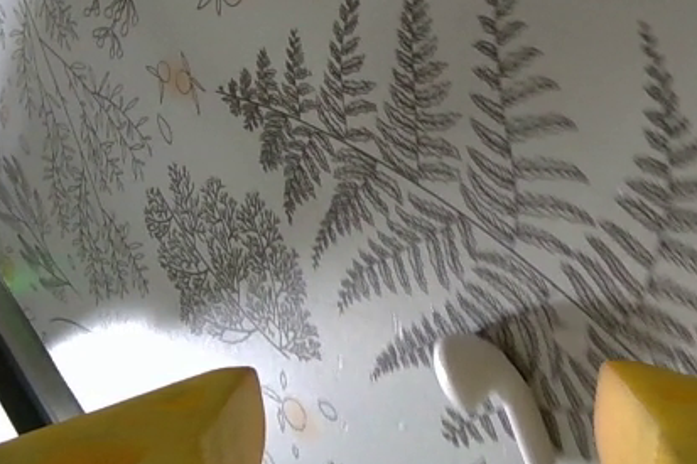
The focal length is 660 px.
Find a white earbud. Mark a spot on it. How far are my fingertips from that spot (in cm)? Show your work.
Where the fingertips would meet: at (430, 395), depth ≈ 9.3 cm
White earbud: at (475, 372), depth ≈ 13.1 cm
Ahead = object depth − fingertip depth = 13.1 − 9.3 = 3.8 cm
Right of the fingertips ≈ 0.9 cm
Down from the fingertips ≈ 1.0 cm
Total distance = √(ahead² + right² + down²) = √(3.8² + 0.9² + 1.0²) = 4.0 cm
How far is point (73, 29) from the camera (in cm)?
21.2
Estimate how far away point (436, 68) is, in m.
0.135
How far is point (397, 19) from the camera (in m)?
0.138
